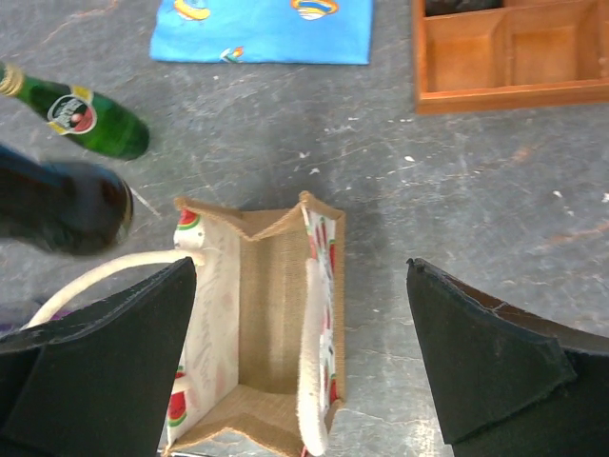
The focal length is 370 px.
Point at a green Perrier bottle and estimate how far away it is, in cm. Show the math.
Location: (79, 113)
Edge pixels: (59, 133), (82, 86)
Apparent span = √((82 - 59)² + (133 - 86)²) = 52 px
True span ≈ 5.6 cm
Distance = focal length · true span / apparent span = 370 · 5.6 / 52 = 39.8 cm
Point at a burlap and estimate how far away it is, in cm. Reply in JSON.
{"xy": [259, 409], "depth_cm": 33.2}
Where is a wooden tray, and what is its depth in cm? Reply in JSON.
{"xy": [529, 52], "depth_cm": 40.7}
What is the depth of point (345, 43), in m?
0.441
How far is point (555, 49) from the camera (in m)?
0.403
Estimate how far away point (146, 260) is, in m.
0.301
